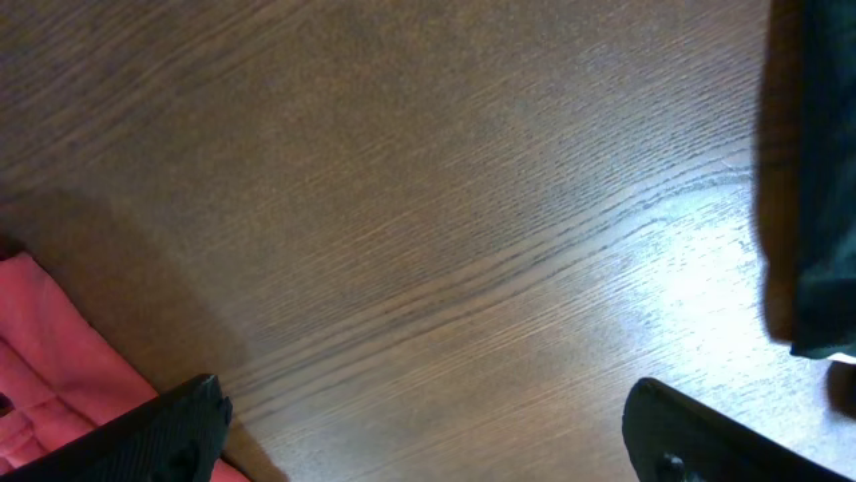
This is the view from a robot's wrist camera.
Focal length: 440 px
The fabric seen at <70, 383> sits 208 mm from the camera.
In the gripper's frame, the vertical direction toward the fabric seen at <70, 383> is down.
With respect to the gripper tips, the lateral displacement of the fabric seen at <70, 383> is 172 mm left.
